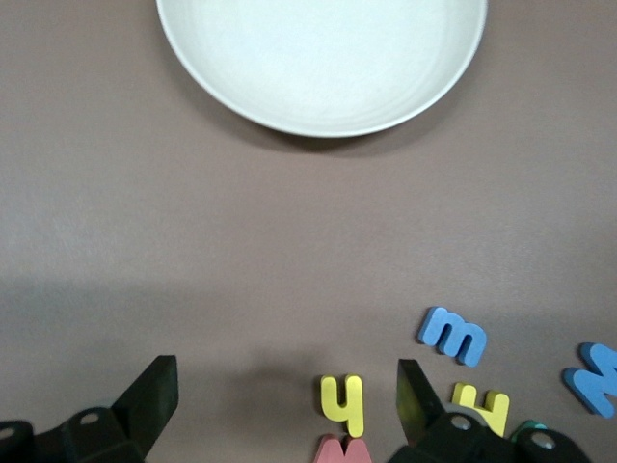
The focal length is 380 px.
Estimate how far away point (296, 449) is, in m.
0.21
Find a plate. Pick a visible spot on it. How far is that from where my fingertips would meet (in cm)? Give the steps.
Where the fingertips would meet: pixel (288, 377), depth ≈ 16.4 cm
Plate: pixel (309, 68), depth ≈ 23.9 cm
Forward = object depth − fingertip depth = 23.9 − 16.4 = 7.5 cm
Right of the fingertips ≈ 0.9 cm
Down from the fingertips ≈ -17.0 cm
Distance = √(forward² + right² + down²) = √(7.5² + 0.9² + (-17.0)²) = 18.6 cm
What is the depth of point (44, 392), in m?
0.21
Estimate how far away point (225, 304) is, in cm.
22.0
